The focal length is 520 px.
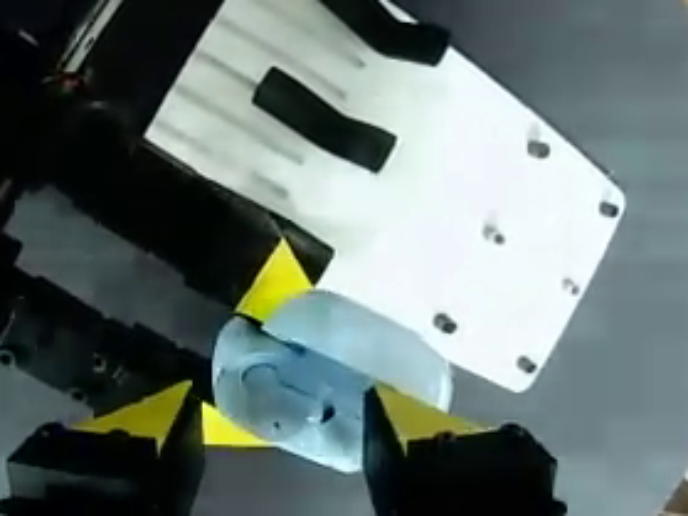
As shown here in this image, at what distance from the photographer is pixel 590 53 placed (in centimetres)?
31.4

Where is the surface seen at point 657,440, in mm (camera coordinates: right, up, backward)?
(327, -197, -451)

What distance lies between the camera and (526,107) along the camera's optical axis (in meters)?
0.306

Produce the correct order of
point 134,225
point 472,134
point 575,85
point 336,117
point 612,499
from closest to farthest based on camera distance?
point 134,225, point 336,117, point 472,134, point 575,85, point 612,499

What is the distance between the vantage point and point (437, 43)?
234 mm

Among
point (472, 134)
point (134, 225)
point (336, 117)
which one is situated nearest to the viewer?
point (134, 225)

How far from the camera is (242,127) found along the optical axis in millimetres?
252

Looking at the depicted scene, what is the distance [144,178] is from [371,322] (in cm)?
5.9

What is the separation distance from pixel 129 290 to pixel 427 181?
17.4 centimetres

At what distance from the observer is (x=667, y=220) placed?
1.226ft

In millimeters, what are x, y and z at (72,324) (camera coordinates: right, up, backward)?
(-64, -17, -112)

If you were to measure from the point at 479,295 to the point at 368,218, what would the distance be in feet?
0.299

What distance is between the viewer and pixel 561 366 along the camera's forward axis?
1.205 ft

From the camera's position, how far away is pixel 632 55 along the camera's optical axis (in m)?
0.327

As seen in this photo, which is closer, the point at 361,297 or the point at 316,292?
the point at 316,292

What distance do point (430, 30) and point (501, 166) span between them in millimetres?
101

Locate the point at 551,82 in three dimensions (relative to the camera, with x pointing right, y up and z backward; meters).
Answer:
(0.137, 0.111, -0.309)

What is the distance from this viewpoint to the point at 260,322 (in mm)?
117

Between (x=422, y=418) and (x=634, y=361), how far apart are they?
1.300ft

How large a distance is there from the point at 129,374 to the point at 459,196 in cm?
22.7

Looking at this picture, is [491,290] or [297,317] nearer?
[297,317]

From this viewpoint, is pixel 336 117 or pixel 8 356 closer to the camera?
pixel 8 356

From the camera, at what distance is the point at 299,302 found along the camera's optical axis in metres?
0.115
